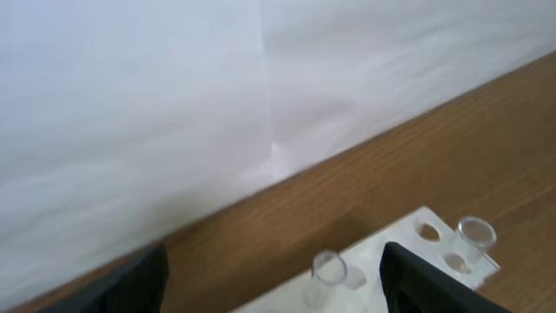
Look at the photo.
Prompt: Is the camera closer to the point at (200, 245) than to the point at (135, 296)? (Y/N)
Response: N

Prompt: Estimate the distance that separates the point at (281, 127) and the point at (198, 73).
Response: ~4.3 inches

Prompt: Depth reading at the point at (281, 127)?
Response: ~11.7 inches

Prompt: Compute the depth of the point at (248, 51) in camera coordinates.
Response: ~9.1 inches

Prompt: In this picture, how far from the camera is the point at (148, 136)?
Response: ~9.2 inches

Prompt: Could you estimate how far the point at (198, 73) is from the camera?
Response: ~8.7 inches

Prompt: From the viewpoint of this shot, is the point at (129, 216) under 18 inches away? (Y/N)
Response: Y

